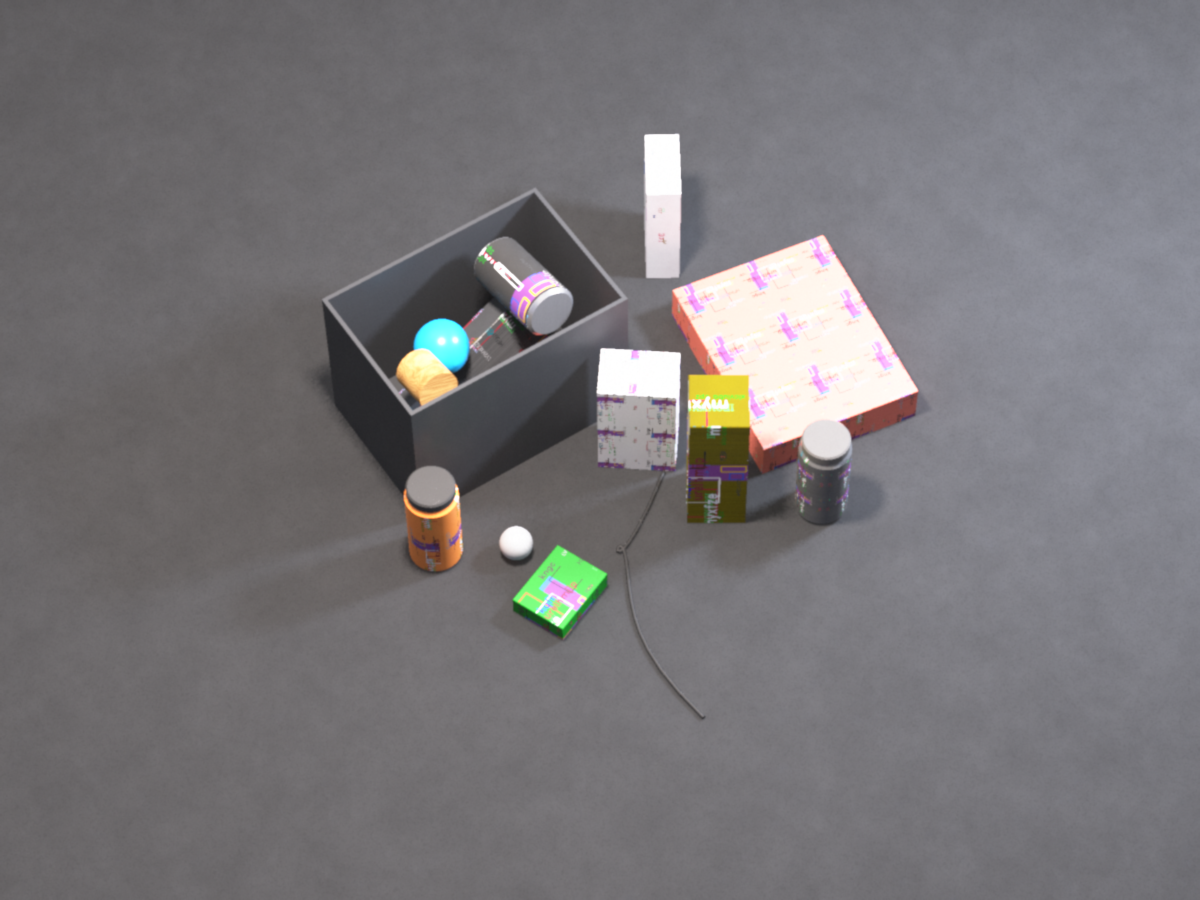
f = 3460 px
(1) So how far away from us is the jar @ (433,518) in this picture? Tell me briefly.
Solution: The depth of the jar @ (433,518) is 4.01 m.
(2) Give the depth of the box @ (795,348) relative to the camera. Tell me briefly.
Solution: Measured from the camera, the box @ (795,348) is 4.23 m away.
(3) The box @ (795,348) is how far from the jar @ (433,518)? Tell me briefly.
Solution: From the jar @ (433,518) to the box @ (795,348) it is 0.52 m.
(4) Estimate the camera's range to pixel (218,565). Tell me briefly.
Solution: The camera depth at pixel (218,565) is 4.12 m.
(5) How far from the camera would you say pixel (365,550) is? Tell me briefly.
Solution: Pixel (365,550) appears at a camera distance of 4.14 m.
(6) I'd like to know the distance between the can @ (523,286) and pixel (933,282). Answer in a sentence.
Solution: As the crow flies, the can @ (523,286) to pixel (933,282) is 0.58 m.
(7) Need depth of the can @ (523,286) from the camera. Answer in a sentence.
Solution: The camera sees the can @ (523,286) at a depth of 4.08 m.
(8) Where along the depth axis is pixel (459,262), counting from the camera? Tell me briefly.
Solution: Pixel (459,262) lies at roughly 4.17 m from the camera.
